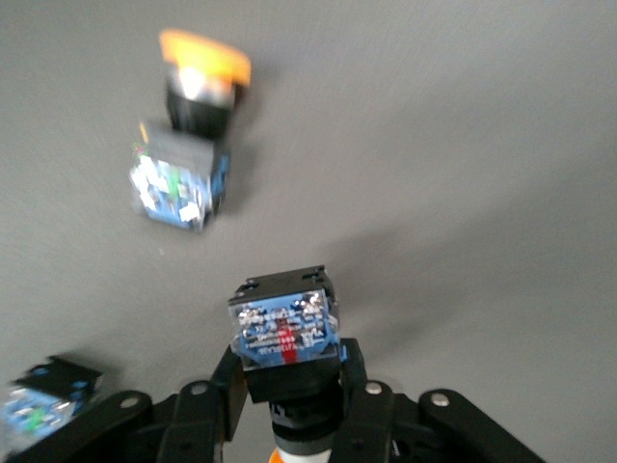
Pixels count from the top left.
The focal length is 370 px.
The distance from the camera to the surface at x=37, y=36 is 180 millimetres.
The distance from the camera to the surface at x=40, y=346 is 215 millimetres.
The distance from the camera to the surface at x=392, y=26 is 177 millimetres.
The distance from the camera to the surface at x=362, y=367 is 135 millimetres.
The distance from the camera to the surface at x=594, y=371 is 216 millimetres.
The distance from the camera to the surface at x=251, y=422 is 224 millimetres.
